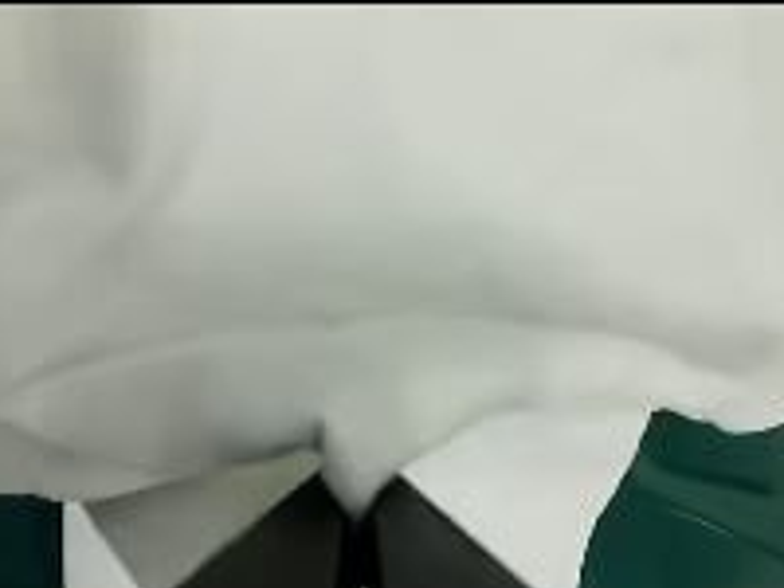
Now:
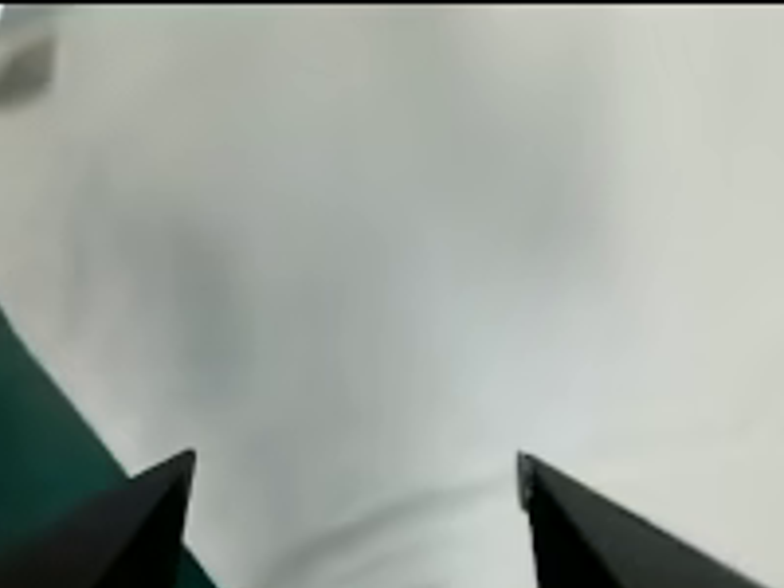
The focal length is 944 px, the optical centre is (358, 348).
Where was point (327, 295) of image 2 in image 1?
out of view
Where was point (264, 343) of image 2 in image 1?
out of view
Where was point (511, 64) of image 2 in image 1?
out of view
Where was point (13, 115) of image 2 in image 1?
out of view
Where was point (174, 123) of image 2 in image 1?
out of view
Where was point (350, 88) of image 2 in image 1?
out of view
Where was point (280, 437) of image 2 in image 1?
out of view
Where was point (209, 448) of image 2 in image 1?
out of view
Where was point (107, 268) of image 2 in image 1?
out of view
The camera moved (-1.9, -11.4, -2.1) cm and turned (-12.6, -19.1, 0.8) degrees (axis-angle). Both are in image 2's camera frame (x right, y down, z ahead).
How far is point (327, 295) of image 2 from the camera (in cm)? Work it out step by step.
In image 1: out of view, so can't triangulate
Depth by eye ≈ 27.8 cm
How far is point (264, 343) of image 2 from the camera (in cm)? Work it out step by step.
In image 1: out of view, so can't triangulate
Depth by eye ≈ 27.9 cm
